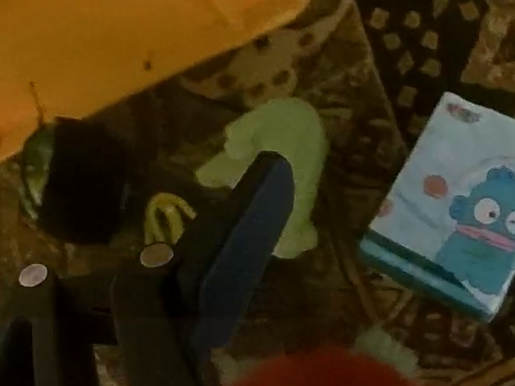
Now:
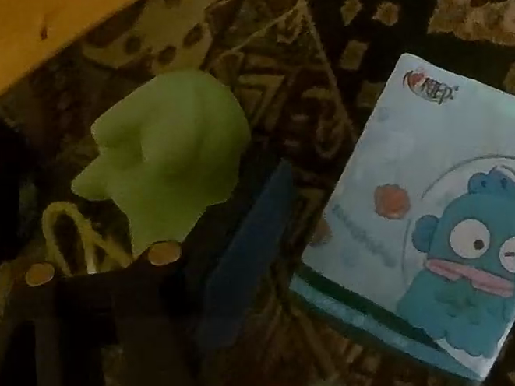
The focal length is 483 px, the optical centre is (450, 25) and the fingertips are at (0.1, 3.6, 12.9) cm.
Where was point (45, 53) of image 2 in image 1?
[146, 82]
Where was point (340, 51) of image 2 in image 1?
[397, 93]
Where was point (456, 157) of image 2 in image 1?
[479, 157]
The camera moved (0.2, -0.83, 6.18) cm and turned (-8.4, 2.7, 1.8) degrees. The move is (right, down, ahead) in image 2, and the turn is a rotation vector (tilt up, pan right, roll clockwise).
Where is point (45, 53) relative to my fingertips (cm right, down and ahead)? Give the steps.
Same point in image 1: (146, 82)
Lens distortion: too large to triangulate
Depth ≈ 14.7 cm
Right of the camera ≈ -16.8 cm
Down from the camera ≈ 1.2 cm
Offset = (right, down, depth) - fingertips = (-16.8, 1.2, 14.7) - (0.1, 3.6, 12.9) = (-16.9, -2.4, 1.8) cm
Between the fingers? no
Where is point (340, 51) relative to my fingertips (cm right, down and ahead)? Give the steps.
Same point in image 1: (397, 93)
Lens distortion: small
Without the rotation = (397, 93) rotated by (8.4, -2.7, -1.8) degrees = (375, 24)
Parallax in x = 375 - 340 = 35 px
Pixels from centre = 375 - 450 = -75 px
Depth = (focal length × move right - pixels from centre × move ahead) / parallax = (483 × 0.2 - (-75) × 6.18) / 35 = (96.6 - (-463.5)) / 35 = 560.1 / 35 = 16.0 cm
Right of the camera = (x - centre x) × depth / focal length = (340 - 450) × 16.0 / 483 = -3.6 cm
Down from the camera = (y - centre y) × depth / focal length = (51 - 25) × 16.0 / 483 = 0.9 cm
Offset = (right, down, depth) - fingertips = (-3.6, 0.9, 16.0) - (0.1, 3.6, 12.9) = (-3.7, -2.7, 3.1) cm
Between the fingers? no
